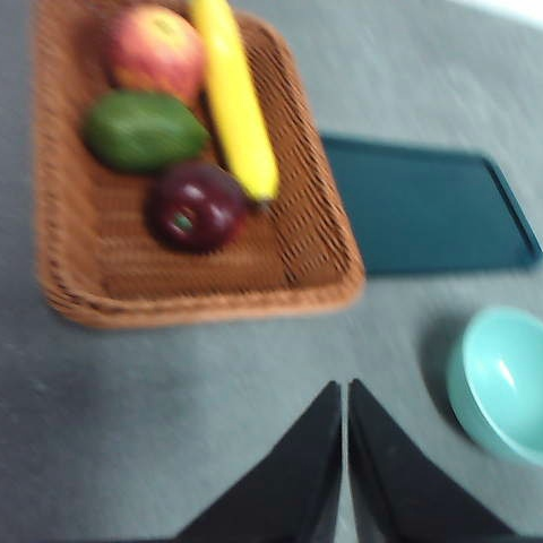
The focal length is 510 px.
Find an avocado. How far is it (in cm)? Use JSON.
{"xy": [146, 129], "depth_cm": 34.4}
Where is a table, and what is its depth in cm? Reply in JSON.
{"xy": [146, 386], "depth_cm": 31.7}
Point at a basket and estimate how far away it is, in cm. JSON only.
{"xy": [89, 273], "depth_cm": 31.1}
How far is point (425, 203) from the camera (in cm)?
52.7
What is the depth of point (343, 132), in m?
0.530
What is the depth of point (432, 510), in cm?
7.2
